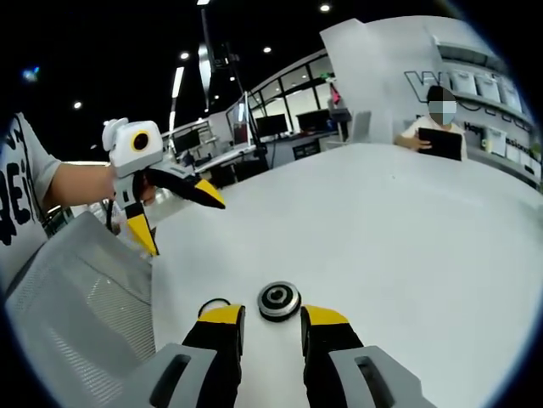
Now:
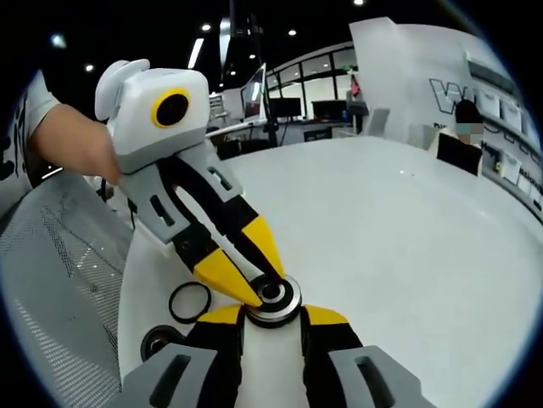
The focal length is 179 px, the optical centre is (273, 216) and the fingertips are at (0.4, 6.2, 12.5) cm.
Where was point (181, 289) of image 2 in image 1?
[206, 305]
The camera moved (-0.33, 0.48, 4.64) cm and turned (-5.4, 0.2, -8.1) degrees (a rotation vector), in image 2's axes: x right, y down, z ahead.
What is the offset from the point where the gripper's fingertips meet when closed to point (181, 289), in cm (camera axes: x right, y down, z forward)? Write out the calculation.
Same point in image 1: (206, 305)
Lens distortion: too large to triangulate
Depth by eye ≈ 14.8 cm
Right of the camera ≈ -9.0 cm
Down from the camera ≈ 7.2 cm
Offset = (right, down, depth) - fingertips = (-9.0, 7.2, 14.8) - (0.4, 6.2, 12.5) = (-9.4, 1.0, 2.3) cm
Between the fingers? no
